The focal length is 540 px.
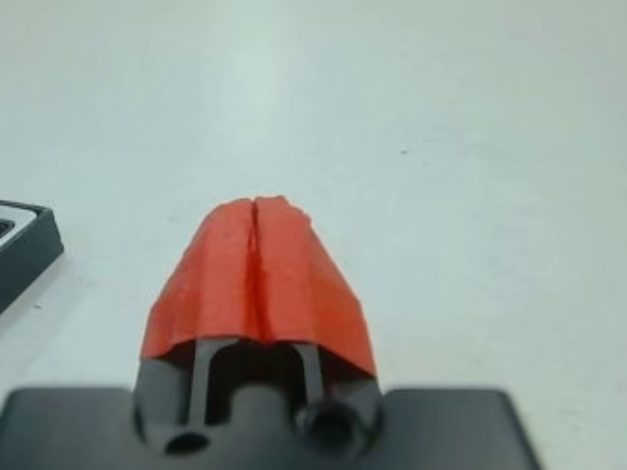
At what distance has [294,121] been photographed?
12.30 inches

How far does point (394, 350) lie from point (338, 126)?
16.6 centimetres

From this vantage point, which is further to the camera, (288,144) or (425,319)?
(288,144)

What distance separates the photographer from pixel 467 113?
0.320 metres

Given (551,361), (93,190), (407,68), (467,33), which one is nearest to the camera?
(551,361)

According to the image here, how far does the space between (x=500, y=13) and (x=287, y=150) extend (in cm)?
29.9

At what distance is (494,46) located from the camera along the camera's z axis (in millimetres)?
414

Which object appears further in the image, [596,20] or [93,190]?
[596,20]

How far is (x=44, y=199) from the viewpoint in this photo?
24.5 centimetres

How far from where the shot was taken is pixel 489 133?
29.9 cm

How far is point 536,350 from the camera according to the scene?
173 millimetres

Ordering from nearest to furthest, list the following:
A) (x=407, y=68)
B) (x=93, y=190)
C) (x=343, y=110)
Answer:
(x=93, y=190) → (x=343, y=110) → (x=407, y=68)

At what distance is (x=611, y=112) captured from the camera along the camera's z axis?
0.321m

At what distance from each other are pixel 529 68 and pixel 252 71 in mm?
181

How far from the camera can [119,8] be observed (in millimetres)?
534

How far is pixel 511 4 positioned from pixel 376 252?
0.391 meters

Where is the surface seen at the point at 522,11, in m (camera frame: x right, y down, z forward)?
(0.174, -0.187, 0.491)

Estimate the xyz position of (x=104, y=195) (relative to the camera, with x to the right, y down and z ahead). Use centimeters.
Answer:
(-9.8, -1.9, 24.8)

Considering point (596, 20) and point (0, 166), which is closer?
point (0, 166)

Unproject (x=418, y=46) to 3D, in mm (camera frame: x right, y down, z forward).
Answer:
(75, -137, 417)

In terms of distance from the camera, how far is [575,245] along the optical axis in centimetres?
21.8

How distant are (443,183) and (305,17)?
293 mm

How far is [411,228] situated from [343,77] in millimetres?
174
